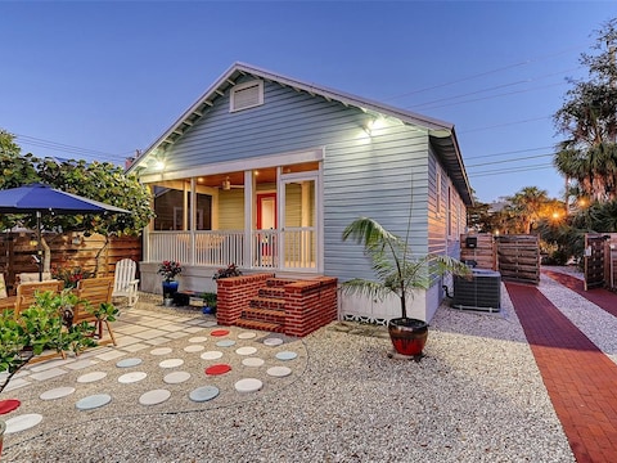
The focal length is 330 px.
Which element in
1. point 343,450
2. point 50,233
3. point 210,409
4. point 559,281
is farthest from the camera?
point 559,281

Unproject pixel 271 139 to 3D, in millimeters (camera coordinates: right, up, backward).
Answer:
(-882, 2198, -7857)

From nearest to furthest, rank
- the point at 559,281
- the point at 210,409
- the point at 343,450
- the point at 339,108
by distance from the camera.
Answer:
the point at 343,450 < the point at 210,409 < the point at 339,108 < the point at 559,281

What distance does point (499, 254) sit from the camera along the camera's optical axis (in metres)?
13.0

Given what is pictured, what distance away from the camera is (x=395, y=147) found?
646 cm

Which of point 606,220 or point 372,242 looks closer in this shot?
point 372,242

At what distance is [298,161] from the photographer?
7.43m

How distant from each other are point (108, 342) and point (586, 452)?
5.94 m

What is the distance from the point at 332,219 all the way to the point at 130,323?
15.2 feet

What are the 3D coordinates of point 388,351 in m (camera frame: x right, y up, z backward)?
(1.19, -1.78, -4.96)

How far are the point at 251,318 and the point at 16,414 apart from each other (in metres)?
3.89

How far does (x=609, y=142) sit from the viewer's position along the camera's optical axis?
18.3 m

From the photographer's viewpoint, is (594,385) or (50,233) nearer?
(594,385)

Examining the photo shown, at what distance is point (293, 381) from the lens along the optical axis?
156 inches

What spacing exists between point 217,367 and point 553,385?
161 inches

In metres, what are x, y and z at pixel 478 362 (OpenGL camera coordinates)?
(2.35, -1.80, -4.65)

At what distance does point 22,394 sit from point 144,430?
180cm

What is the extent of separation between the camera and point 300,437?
111 inches

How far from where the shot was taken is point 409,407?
3.38 metres

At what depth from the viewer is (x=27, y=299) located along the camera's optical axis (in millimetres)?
4470

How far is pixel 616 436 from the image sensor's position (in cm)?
294

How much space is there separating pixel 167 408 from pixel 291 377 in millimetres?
1431

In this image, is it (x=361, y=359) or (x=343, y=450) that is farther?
(x=361, y=359)
